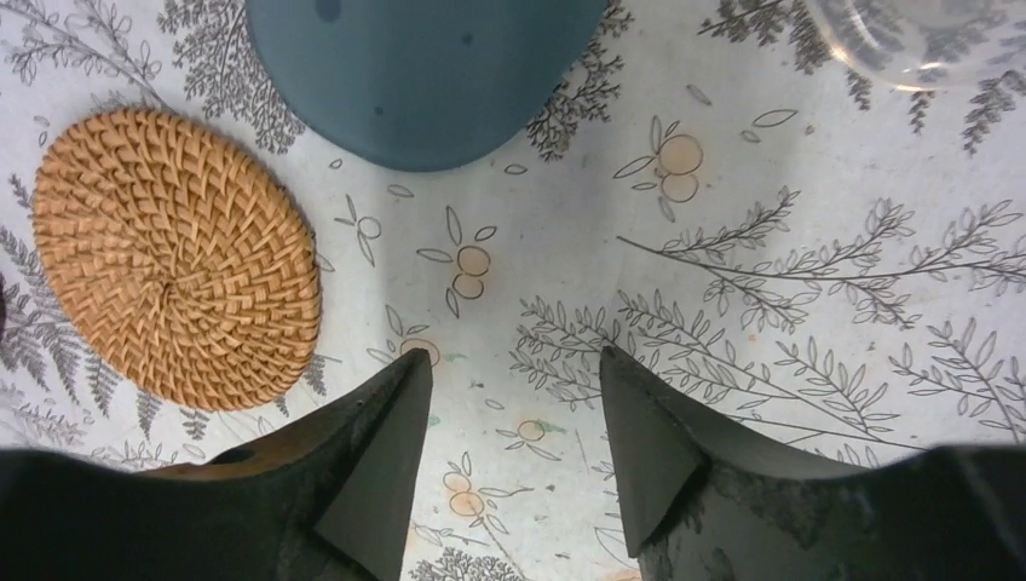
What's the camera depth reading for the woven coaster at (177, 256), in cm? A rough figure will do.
16 centimetres, roughly.
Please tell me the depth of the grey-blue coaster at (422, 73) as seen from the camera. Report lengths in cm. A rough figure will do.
13 centimetres or so.
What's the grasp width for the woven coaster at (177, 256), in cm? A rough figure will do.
Approximately 10 centimetres.
